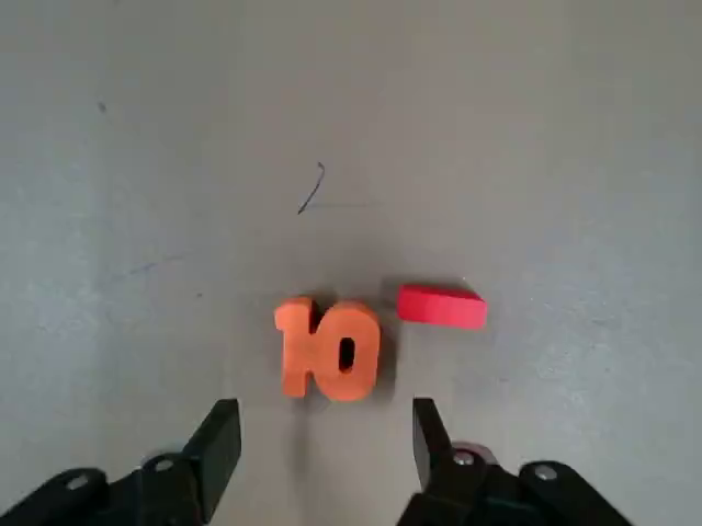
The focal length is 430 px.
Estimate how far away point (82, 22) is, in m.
0.15
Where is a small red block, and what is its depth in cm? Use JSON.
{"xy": [442, 309], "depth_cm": 15.4}
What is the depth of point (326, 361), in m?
0.16
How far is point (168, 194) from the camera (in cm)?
16.3
